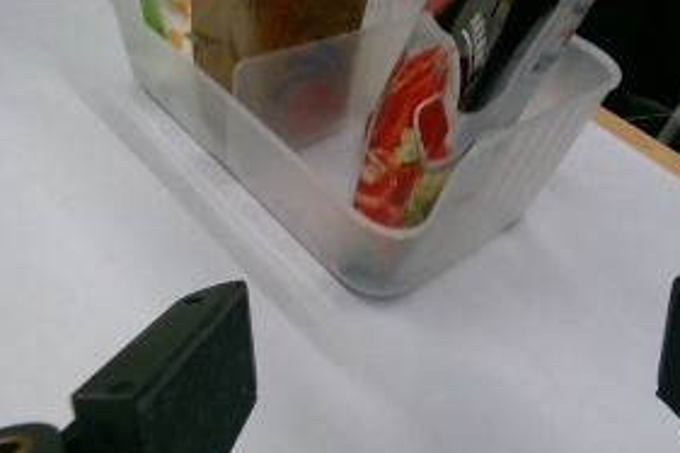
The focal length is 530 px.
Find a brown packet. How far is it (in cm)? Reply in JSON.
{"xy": [257, 15], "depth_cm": 21.6}
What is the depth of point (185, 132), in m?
0.285
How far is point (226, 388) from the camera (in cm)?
8.3
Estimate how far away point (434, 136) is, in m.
0.190
